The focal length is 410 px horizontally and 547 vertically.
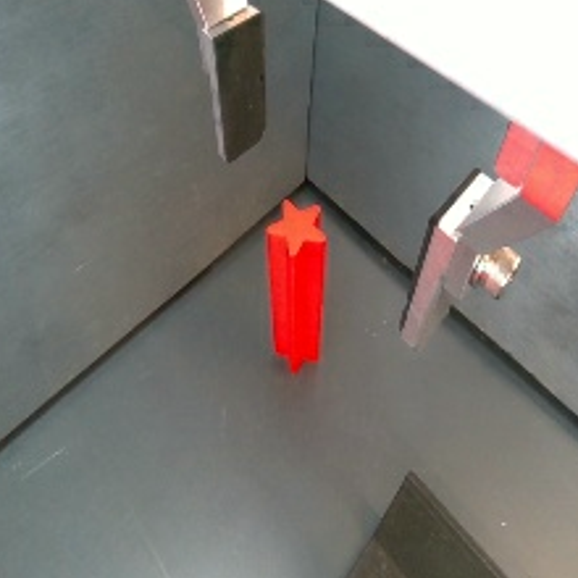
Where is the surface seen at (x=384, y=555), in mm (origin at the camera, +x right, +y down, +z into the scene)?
(58, 121, 244)

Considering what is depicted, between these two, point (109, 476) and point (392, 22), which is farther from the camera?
point (109, 476)

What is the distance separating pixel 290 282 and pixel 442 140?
172 millimetres

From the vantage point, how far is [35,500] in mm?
269

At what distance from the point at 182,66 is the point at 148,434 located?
22.0 cm

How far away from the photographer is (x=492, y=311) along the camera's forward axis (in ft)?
1.02

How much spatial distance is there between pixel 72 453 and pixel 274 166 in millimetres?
241

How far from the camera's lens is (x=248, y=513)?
0.865 feet

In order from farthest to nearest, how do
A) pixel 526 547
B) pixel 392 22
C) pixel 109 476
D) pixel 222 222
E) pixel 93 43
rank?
1. pixel 222 222
2. pixel 93 43
3. pixel 109 476
4. pixel 526 547
5. pixel 392 22

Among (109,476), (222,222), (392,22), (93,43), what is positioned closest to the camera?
(392,22)

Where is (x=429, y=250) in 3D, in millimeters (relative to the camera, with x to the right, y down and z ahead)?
(38, -8, 110)

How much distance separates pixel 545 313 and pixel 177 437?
0.892ft

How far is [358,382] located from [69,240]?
226 millimetres

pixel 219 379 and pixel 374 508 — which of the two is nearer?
pixel 374 508

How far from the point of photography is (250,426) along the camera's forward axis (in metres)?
0.29

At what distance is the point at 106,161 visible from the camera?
1.022 feet

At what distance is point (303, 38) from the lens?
0.38 metres

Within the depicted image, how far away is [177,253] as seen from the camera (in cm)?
34.0

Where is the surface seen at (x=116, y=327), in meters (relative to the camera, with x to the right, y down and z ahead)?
(-0.132, 0.022, 0.317)

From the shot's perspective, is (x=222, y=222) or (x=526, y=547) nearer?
(x=526, y=547)

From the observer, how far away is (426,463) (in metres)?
0.28

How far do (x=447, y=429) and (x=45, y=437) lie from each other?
0.937ft

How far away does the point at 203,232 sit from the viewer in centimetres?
35.1
